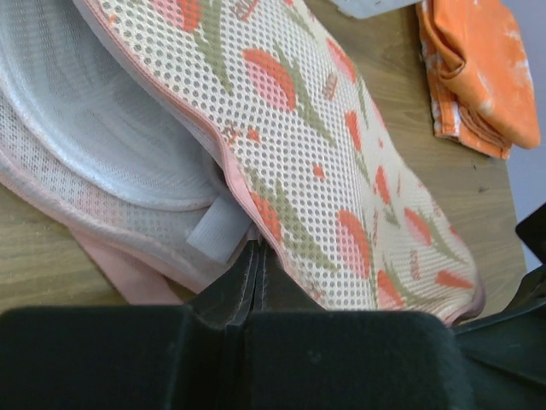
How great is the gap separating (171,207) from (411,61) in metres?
0.341

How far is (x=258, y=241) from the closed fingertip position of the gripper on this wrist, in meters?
0.008

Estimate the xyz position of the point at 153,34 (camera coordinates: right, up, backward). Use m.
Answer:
(-0.041, 0.059, -0.112)

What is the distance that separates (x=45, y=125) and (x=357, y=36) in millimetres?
279

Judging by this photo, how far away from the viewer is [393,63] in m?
0.349

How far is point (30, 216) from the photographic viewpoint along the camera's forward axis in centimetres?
13.9

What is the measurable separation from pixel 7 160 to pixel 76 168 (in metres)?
0.023

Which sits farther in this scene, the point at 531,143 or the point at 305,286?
the point at 531,143

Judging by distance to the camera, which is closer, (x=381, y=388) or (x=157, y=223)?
(x=381, y=388)

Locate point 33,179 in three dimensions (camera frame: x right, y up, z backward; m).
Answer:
(-0.095, 0.012, -0.130)

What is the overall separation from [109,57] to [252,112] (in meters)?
0.083

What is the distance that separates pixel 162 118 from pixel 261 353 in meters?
0.156

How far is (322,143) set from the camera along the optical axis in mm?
152

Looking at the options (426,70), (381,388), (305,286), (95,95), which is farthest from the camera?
(426,70)

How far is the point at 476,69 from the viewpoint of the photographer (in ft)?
1.124

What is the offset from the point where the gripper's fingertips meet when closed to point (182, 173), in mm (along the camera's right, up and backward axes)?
(-40, 36, -17)

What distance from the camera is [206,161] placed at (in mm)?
162

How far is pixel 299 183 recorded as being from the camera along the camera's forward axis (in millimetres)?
137

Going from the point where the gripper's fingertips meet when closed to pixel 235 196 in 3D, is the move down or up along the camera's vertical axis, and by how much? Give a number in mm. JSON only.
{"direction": "up", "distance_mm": 23}

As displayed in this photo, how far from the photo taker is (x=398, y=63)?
35.6 cm

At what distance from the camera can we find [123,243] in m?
0.148

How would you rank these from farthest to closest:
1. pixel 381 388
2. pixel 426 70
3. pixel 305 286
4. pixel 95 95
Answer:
1. pixel 426 70
2. pixel 95 95
3. pixel 305 286
4. pixel 381 388

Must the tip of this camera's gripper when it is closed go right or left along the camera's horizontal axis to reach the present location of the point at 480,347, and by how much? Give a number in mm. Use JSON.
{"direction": "right", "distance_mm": 97}

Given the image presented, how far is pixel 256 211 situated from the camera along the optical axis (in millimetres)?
122

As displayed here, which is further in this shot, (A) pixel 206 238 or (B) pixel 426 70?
(B) pixel 426 70

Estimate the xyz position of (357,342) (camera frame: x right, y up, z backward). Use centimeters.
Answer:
(0.8, -1.3, -3.2)

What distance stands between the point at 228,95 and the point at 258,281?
71 mm
